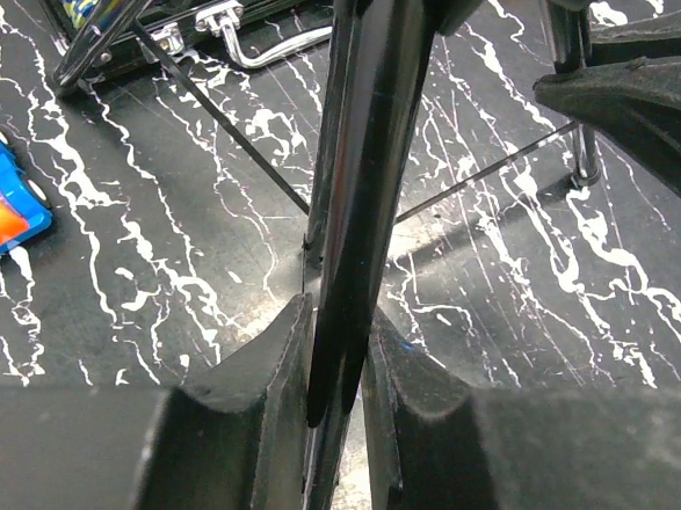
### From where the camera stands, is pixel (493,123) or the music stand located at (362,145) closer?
The music stand located at (362,145).

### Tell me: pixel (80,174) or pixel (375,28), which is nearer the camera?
Pixel (375,28).

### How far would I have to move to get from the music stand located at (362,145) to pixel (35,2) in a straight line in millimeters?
~377 millimeters.

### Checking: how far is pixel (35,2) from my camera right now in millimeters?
~330 millimeters.

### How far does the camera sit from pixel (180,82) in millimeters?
~327 millimeters.

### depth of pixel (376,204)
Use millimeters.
~86 millimeters.

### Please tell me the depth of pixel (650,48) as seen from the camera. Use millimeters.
~138 millimeters.

